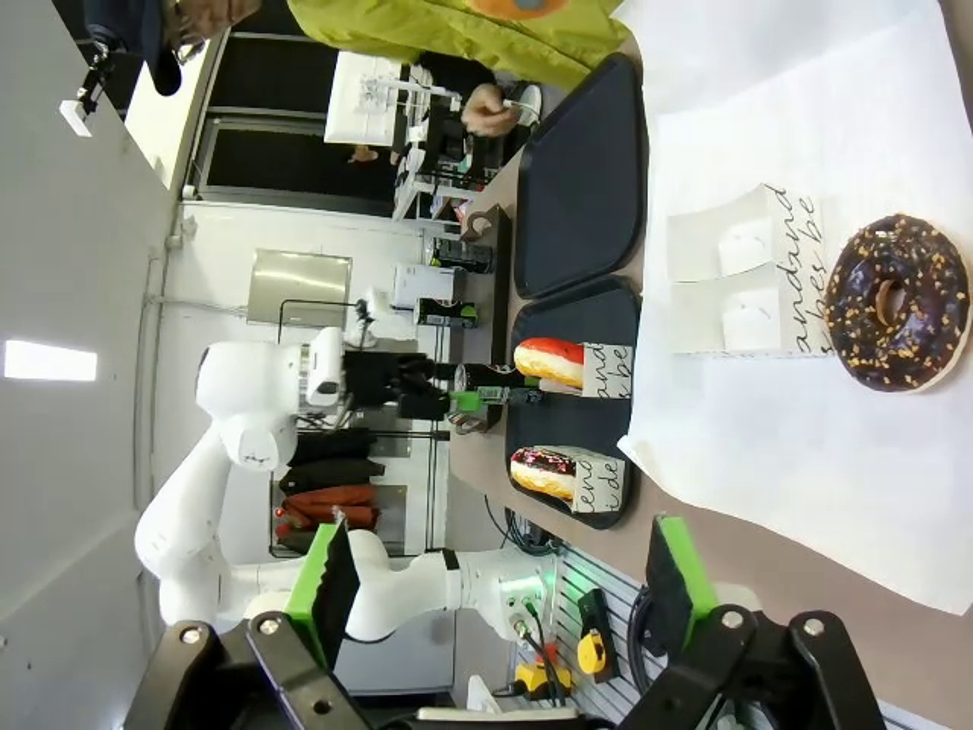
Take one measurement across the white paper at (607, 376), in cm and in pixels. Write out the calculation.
Physical size ≈ 4.7 cm
Endpoints: (606, 398), (609, 346)
Apparent size = √((609 - 606)² + (398 - 346)²) = 52 px
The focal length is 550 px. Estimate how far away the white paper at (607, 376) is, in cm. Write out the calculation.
Distance from the camera = focal length · physical size / apparent size = 550 · 4.7 / 52 = 49.7 cm
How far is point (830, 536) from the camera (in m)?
0.270
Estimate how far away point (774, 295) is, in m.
0.284
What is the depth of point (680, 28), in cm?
39.3
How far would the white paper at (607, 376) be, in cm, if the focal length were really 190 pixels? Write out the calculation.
Distance from the camera = focal length · physical size / apparent size = 190 · 4.7 / 52 = 17.2 cm
